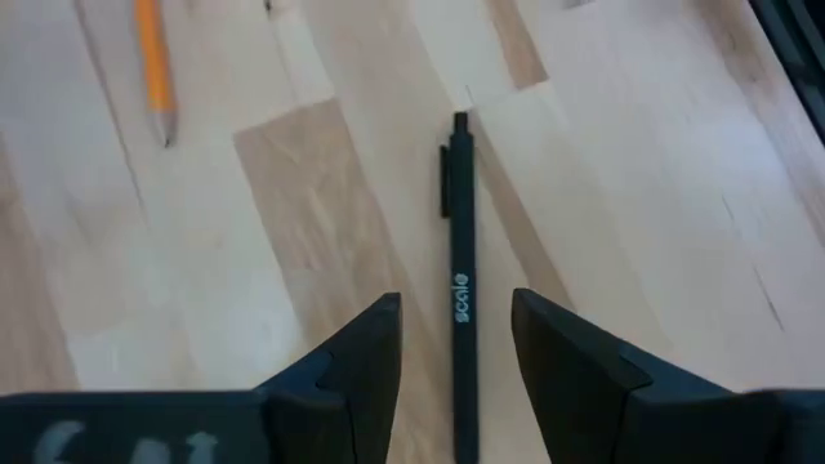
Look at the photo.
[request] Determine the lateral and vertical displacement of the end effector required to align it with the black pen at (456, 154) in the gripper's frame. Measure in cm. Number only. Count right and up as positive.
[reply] [0.6, 2.9]
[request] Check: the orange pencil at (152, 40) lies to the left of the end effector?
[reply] Yes
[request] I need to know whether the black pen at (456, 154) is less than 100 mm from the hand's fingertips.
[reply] Yes
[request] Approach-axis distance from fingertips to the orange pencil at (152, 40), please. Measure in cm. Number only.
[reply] 10.1
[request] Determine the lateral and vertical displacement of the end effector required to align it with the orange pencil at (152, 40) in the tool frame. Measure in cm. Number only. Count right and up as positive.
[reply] [-12.5, 7.4]
